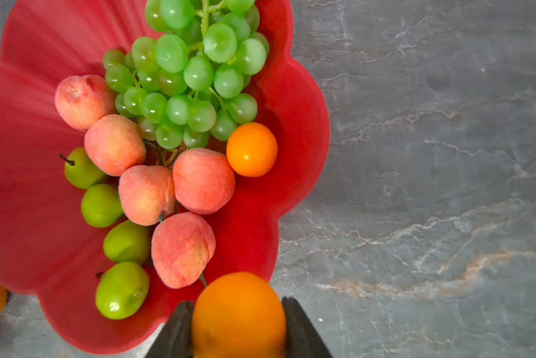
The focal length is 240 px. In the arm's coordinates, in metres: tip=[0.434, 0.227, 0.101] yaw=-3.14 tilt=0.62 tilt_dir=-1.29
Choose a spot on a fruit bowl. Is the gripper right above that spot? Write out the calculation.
Fruit bowl: at (21, 167)
Going straight down, the gripper lands at: (238, 312)
Offset right in the picture ≈ -0.185 m
Offset up in the picture ≈ 0.065 m
Picture right, in the arm's axes = (cos(yaw), sin(yaw)) = (cos(-3.14), sin(-3.14)) = (-1.000, -0.002)
Picture up, in the arm's axes = (-sin(yaw), cos(yaw)) = (0.002, -1.000)
Move = offset right × picture right + offset up × picture up = -0.185 × (-1.000, -0.002) + 0.065 × (0.002, -1.000) = (0.185, -0.065) m
New position = tip + move = (0.434, 0.227) + (0.185, -0.065) = (0.619, 0.162) m
Distance to move = √(0.185² + (-0.065)²) = 0.196 m
Lined up (within 0.02 m)? 0.196 ≥ 0.02, so no
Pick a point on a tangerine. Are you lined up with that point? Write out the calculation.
Tangerine: at (239, 329)
Going straight down, the gripper lands at: (238, 312)
Offset right in the picture ≈ 0.004 m
Offset up in the picture ≈ 0.003 m
Picture right, in the arm's axes = (cos(yaw), sin(yaw)) = (cos(-3.14), sin(-3.14)) = (-1.000, -0.002)
Picture up, in the arm's axes = (-sin(yaw), cos(yaw)) = (0.002, -1.000)
Move = offset right × picture right + offset up × picture up = 0.004 × (-1.000, -0.002) + 0.003 × (0.002, -1.000) = (-0.004, -0.003) m
New position = tip + move = (0.434, 0.227) + (-0.004, -0.003) = (0.430, 0.224) m
Distance to move = √((-0.004)² + (-0.003)²) = 0.005 m
Lined up (within 0.02 m)? 0.005 < 0.02, so yes
